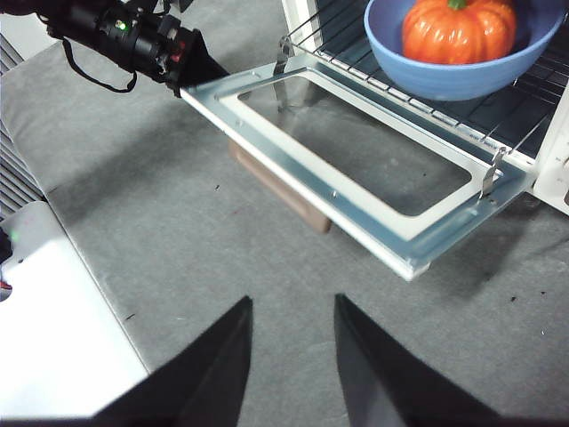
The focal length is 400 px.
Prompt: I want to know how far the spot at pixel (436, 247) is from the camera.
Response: 251 mm.

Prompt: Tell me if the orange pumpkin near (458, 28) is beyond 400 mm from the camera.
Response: No.

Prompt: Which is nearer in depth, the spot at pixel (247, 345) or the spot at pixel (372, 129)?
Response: The spot at pixel (247, 345).

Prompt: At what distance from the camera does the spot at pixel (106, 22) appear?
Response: 358 mm.

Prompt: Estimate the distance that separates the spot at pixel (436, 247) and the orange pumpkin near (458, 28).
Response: 159 mm.

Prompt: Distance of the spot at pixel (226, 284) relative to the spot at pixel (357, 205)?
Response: 166 mm.

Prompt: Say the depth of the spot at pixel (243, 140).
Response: 316 mm.

